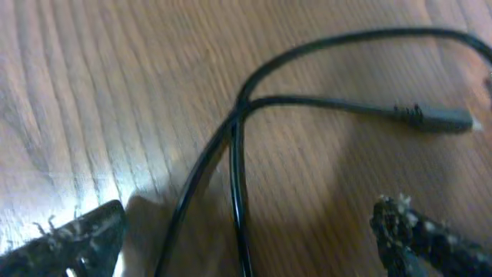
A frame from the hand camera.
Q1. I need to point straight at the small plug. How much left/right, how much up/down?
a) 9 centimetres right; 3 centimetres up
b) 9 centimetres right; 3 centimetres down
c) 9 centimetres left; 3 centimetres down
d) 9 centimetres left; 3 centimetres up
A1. a)

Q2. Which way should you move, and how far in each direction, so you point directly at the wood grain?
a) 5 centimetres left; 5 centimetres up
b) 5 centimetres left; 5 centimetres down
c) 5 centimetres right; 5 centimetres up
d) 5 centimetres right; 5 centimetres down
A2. a)

